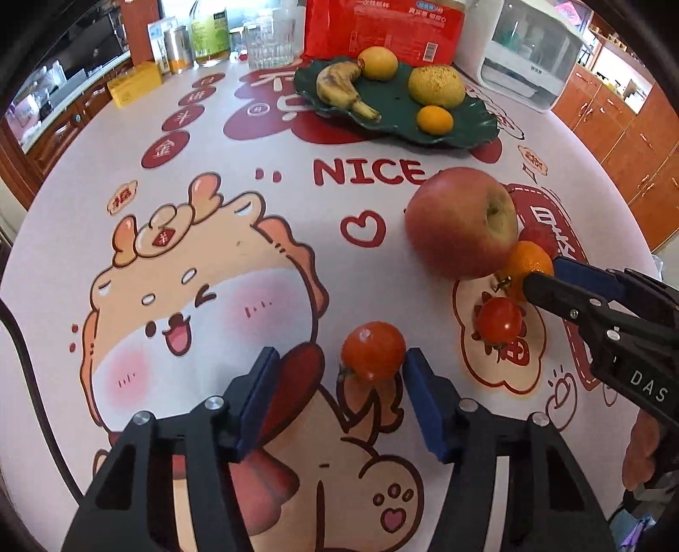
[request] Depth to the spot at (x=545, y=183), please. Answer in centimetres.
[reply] 21.5 centimetres
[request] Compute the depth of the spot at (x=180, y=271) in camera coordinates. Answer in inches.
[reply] 5.4 inches
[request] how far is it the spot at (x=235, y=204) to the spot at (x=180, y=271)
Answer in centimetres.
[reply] 5.7 centimetres
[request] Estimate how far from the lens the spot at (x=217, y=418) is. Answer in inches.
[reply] 2.6 inches
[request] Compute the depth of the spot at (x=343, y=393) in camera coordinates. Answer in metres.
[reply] 0.118 metres
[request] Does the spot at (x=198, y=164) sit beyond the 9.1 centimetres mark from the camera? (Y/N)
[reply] Y
